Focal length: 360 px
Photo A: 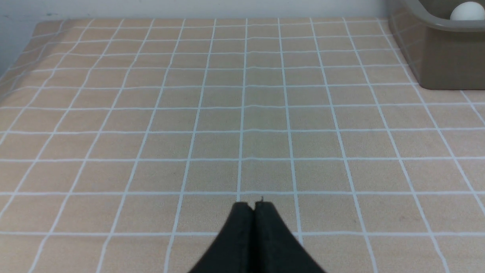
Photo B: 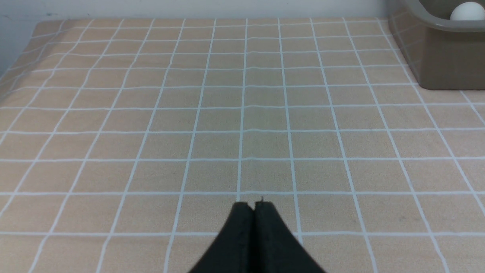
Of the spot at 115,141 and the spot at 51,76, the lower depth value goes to the spot at 115,141.
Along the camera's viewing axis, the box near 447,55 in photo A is 34.6 centimetres out.
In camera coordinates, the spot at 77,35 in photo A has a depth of 49.8 centimetres.
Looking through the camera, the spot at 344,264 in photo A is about 24.1 centimetres away.
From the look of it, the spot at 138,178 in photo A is 30.3 centimetres from the camera.
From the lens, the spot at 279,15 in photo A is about 52.9 centimetres away.
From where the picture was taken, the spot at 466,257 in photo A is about 24.1 centimetres away.
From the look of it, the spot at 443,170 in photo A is 29.6 centimetres from the camera.
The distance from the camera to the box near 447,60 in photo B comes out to 35.1 centimetres.
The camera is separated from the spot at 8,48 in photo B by 57.9 centimetres.
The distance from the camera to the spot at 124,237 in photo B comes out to 26.2 centimetres.
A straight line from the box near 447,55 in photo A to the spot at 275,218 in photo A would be 32.4 centimetres long.
